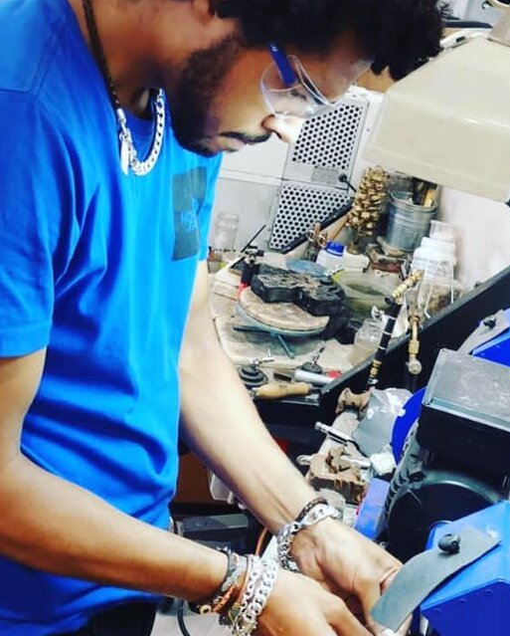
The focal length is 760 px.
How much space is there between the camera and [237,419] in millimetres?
1124

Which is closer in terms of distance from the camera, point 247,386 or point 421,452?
point 421,452

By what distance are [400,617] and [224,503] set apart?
1.75 m

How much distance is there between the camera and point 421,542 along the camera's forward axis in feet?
3.44

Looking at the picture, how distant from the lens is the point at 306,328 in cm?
202

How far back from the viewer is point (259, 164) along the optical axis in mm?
2593

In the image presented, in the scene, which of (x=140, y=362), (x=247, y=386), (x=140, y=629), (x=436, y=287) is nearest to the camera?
(x=140, y=362)

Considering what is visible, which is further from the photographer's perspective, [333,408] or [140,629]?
[333,408]

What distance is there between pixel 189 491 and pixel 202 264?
5.03ft

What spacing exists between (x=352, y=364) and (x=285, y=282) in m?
0.31

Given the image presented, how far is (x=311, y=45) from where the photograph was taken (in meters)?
0.71

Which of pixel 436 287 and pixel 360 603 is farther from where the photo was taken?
pixel 436 287

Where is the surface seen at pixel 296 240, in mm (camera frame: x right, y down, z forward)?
(144, -266, 2618)

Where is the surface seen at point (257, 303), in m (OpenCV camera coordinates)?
(0.01, -0.04, 2.09)

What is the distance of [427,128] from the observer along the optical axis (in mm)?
886

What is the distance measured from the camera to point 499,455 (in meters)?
0.99

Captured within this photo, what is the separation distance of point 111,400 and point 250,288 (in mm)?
1331

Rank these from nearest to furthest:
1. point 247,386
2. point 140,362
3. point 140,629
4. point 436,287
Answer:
point 140,362 → point 140,629 → point 247,386 → point 436,287

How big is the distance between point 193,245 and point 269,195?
5.73 feet

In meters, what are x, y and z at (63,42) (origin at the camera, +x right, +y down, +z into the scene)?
(-0.17, -0.25, 0.69)

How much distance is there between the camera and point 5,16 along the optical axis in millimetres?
686

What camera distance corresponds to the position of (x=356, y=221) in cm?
257

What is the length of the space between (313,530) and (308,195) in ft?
5.75
